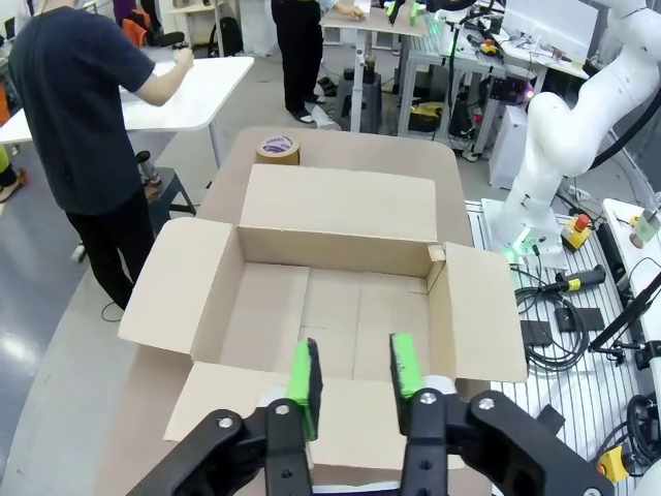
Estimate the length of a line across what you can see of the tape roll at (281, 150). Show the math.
Physical size ≈ 10.4 cm
Edges: (256, 150), (300, 150)
Apparent size = 300 − 256 = 44 px
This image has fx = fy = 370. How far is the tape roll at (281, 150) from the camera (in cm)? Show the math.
Depth = focal length × physical size ÷ apparent size = 370 × 10.4 ÷ 44 = 87.5 cm
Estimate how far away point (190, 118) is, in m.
1.09
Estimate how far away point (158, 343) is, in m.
0.47
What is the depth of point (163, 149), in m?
2.48
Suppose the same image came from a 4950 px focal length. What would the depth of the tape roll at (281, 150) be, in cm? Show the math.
Depth = focal length × physical size ÷ apparent size = 4950 × 10.4 ÷ 44 = 1170.0 cm
